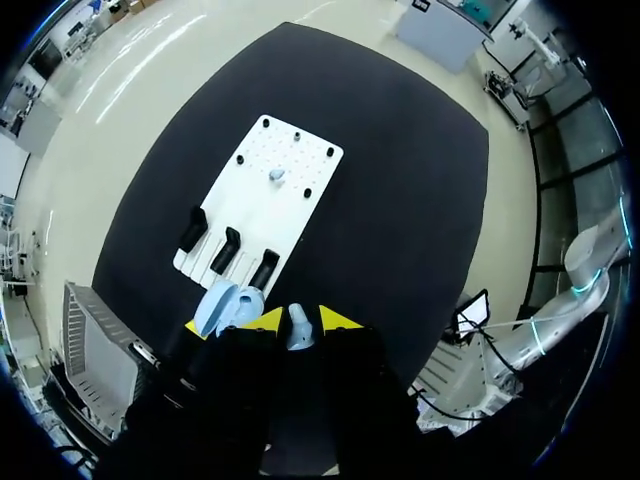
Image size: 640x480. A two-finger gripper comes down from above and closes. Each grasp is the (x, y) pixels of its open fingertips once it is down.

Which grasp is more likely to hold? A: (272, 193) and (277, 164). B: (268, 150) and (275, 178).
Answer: A

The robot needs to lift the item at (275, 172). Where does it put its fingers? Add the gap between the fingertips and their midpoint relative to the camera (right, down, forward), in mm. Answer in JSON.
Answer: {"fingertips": [[259, 188], [297, 170]], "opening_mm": 64, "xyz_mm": [-44, -82, 311]}

